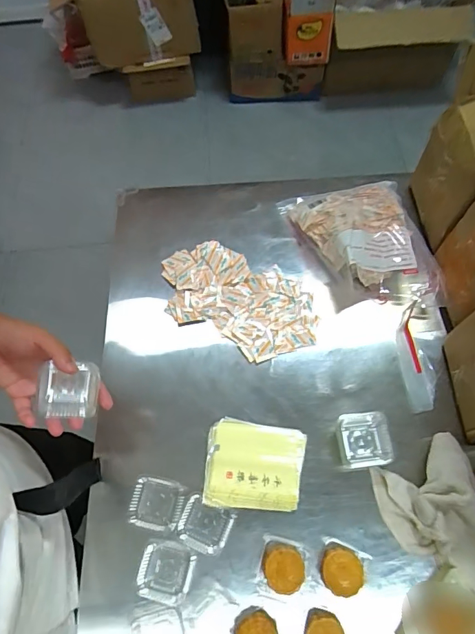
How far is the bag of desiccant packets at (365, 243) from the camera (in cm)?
67.8
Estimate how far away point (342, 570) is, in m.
0.50
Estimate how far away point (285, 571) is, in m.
0.51
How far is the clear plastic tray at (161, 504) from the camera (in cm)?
56.6
